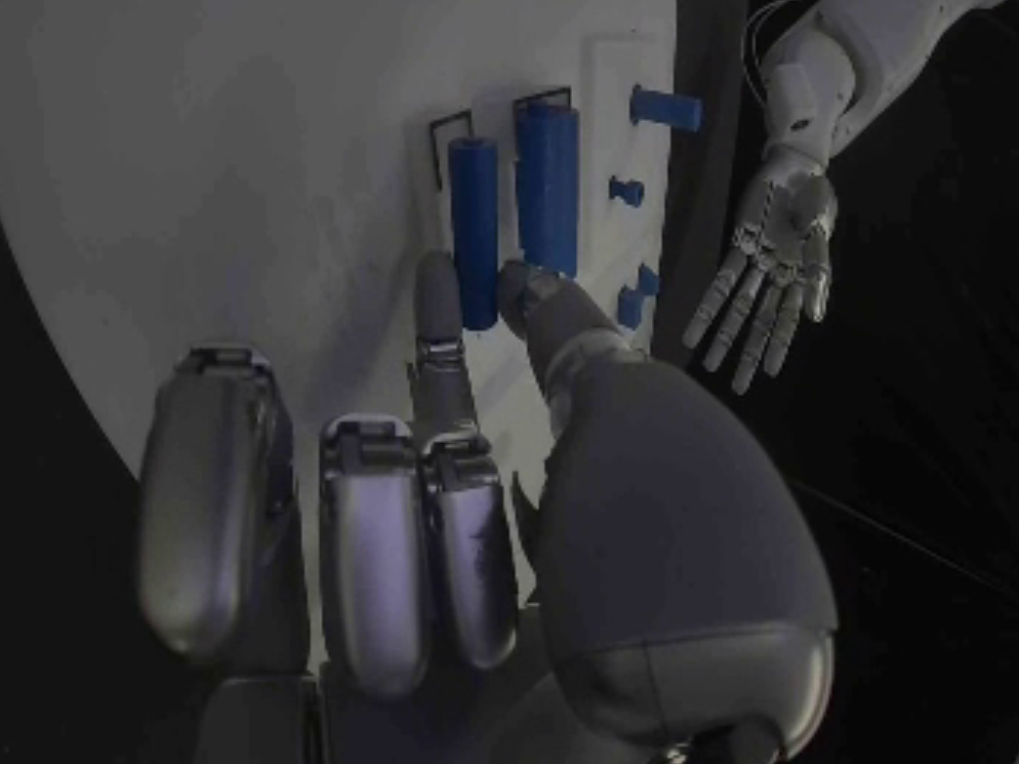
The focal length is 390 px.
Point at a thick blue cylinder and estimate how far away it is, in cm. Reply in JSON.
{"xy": [546, 136], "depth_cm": 14.2}
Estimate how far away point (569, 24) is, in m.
0.172
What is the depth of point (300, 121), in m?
0.096
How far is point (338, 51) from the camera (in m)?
0.097
